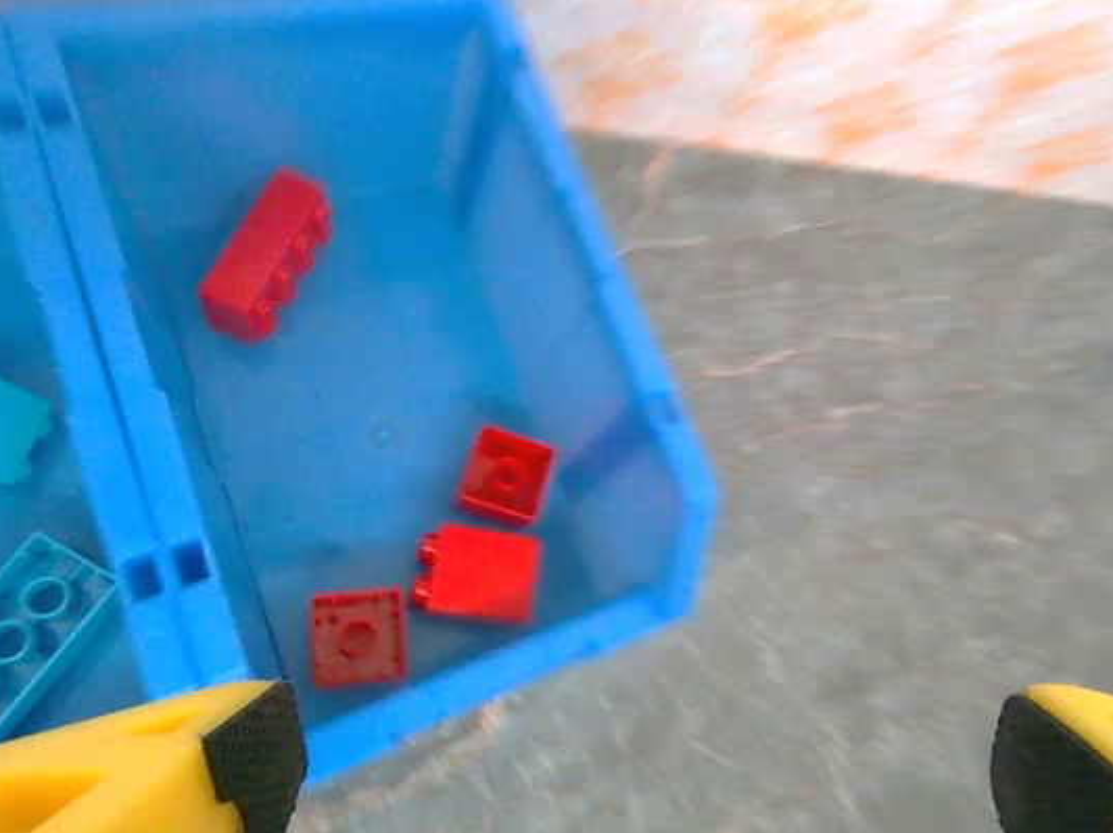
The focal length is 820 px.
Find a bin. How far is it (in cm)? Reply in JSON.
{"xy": [681, 510], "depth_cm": 26.1}
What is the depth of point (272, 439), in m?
0.324
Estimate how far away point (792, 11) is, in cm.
37.3
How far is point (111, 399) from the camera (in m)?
0.212
